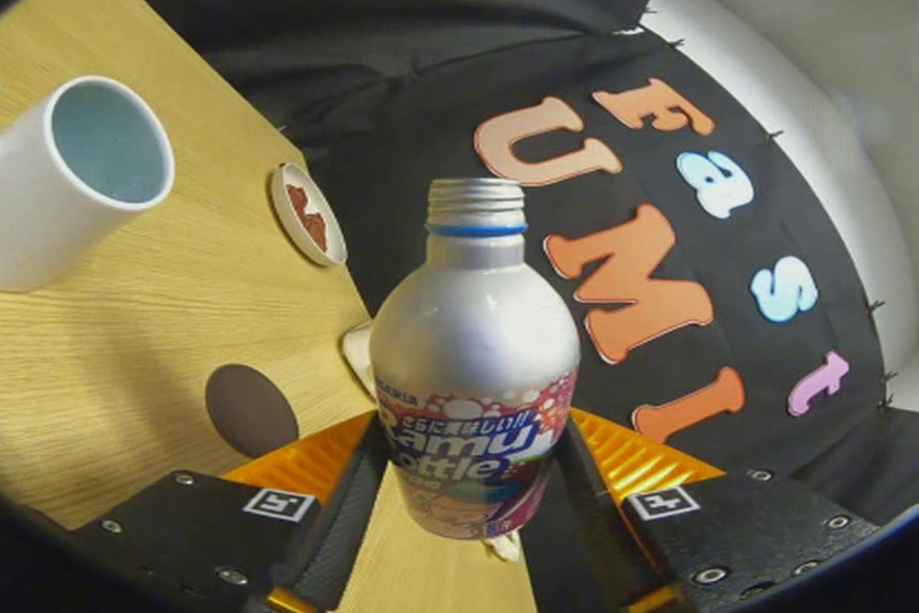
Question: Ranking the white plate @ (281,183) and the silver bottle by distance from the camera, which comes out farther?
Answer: the white plate

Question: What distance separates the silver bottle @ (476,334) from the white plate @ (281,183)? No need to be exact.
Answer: roughly 444 millimetres

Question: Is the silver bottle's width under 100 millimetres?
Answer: yes

